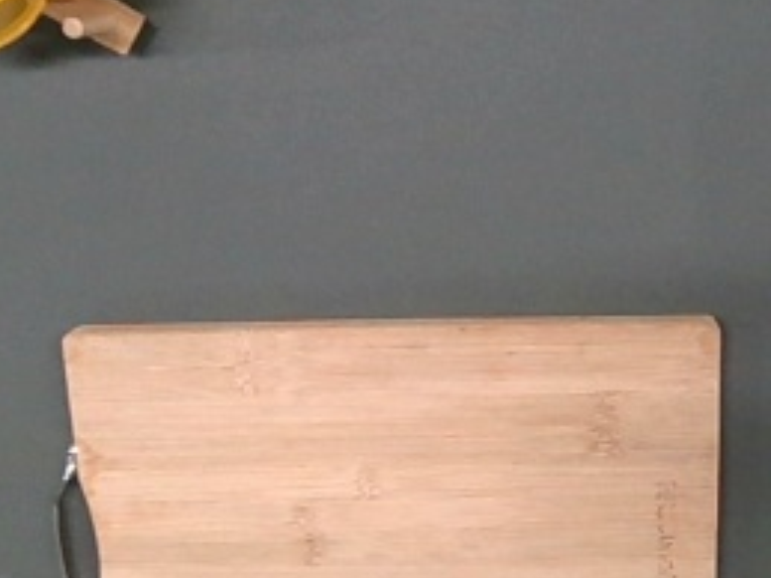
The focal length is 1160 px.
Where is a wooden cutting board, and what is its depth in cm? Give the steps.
Pixel: (379, 531)
Edge pixels: (96, 531), (715, 531)
Apparent span = 715 - 96 = 619 px
Real span ~ 32.5 cm
Depth = focal length * real span / apparent span = 1160 * 32.5 / 619 = 60.9 cm
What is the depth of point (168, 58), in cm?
55.8
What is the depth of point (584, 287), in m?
0.584
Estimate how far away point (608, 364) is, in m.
0.579
